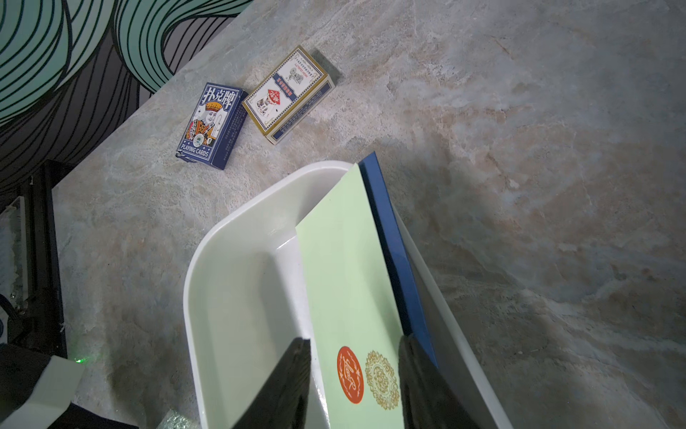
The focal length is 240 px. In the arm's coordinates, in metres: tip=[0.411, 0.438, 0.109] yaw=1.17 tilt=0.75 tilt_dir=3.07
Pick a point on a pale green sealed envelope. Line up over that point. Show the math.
Pale green sealed envelope: at (349, 289)
Where the gripper would land: (367, 332)
Error right in the picture ≈ -0.013 m
Error up in the picture ≈ 0.020 m
Picture right, in the arm's axes = (cos(yaw), sin(yaw)) = (cos(1.17), sin(1.17)) = (0.390, 0.921)
Picture up, in the arm's axes = (-sin(yaw), cos(yaw)) = (-0.921, 0.390)
Move = error right × picture right + error up × picture up = -0.013 × (0.390, 0.921) + 0.020 × (-0.921, 0.390) = (-0.023, -0.004) m
Target = tip + move = (0.411, 0.438) + (-0.023, -0.004) = (0.388, 0.434) m
Distance to move = √((-0.023)² + (-0.004)²) = 0.023 m
Lined up before moving (within 0.02 m)? 0.023 ≥ 0.02, so no
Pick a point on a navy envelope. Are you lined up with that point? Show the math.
Navy envelope: at (390, 237)
Where the gripper would land: (367, 332)
Error right in the picture ≈ 0.015 m
Error up in the picture ≈ 0.043 m
Picture right, in the arm's axes = (cos(yaw), sin(yaw)) = (cos(1.17), sin(1.17)) = (0.390, 0.921)
Picture up, in the arm's axes = (-sin(yaw), cos(yaw)) = (-0.921, 0.390)
Move = error right × picture right + error up × picture up = 0.015 × (0.390, 0.921) + 0.043 × (-0.921, 0.390) = (-0.034, 0.031) m
Target = tip + move = (0.411, 0.438) + (-0.034, 0.031) = (0.377, 0.469) m
Distance to move = √((-0.034)² + 0.031²) = 0.046 m
Lined up (within 0.02 m)? 0.046 ≥ 0.02, so no
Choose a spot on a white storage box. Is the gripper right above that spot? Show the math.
White storage box: at (237, 282)
Where the gripper would land: (367, 332)
Error right in the picture ≈ -0.128 m
Error up in the picture ≈ 0.021 m
Picture right, in the arm's axes = (cos(yaw), sin(yaw)) = (cos(1.17), sin(1.17)) = (0.390, 0.921)
Picture up, in the arm's axes = (-sin(yaw), cos(yaw)) = (-0.921, 0.390)
Move = error right × picture right + error up × picture up = -0.128 × (0.390, 0.921) + 0.021 × (-0.921, 0.390) = (-0.069, -0.110) m
Target = tip + move = (0.411, 0.438) + (-0.069, -0.110) = (0.342, 0.328) m
Distance to move = √((-0.069)² + (-0.110)²) = 0.130 m
Lined up (within 0.02 m)? 0.130 ≥ 0.02, so no
